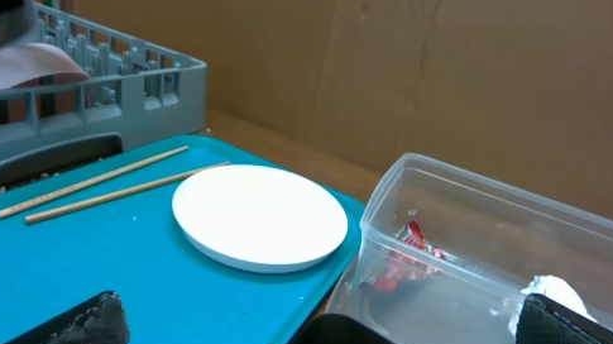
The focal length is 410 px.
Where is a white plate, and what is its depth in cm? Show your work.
Position in the image: (260, 218)
Opposite edges: (175, 214), (346, 224)
Size in the image = sqrt((346 - 175)^2 + (224 - 214)^2) = 171 px
Actual size ≈ 17.9 cm
Distance = focal length * actual size / size in the image = 410 * 17.9 / 171 = 42.9 cm
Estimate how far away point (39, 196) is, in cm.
40.3
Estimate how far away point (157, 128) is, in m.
0.566
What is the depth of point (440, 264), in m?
0.274
